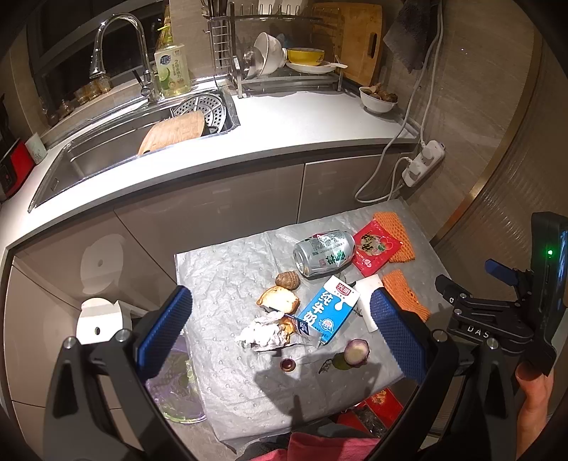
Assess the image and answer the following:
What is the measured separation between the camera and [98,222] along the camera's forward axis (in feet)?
1.25

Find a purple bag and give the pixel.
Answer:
(178, 387)

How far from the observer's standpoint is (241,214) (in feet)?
1.74

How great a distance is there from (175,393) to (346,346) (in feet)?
1.69

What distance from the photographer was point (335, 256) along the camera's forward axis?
0.39m

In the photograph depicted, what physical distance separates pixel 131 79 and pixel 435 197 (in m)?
1.26

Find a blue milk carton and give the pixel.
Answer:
(330,309)

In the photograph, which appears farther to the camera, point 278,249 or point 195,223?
point 195,223

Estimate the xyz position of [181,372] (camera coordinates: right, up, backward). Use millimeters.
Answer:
(-310, -445, -524)

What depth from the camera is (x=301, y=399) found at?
27.9cm

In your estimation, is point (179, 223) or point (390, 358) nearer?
point (390, 358)

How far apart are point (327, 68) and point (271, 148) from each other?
0.42 m

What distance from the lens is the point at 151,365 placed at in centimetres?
6.3

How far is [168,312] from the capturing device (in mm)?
84

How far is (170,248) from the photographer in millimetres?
548

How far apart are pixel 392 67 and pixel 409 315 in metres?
0.70

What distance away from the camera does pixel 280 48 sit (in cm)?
46.7

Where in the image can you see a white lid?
[96, 319]

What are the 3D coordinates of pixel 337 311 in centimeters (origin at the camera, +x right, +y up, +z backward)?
(9.2, -13.2, -33.1)

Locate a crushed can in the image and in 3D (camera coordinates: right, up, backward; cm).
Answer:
[324, 253], at (7.8, -4.0, -38.3)

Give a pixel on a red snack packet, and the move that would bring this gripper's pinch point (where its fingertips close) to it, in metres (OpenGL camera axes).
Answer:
(375, 250), offset (0.197, -0.007, -0.296)

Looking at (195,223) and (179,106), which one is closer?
(195,223)
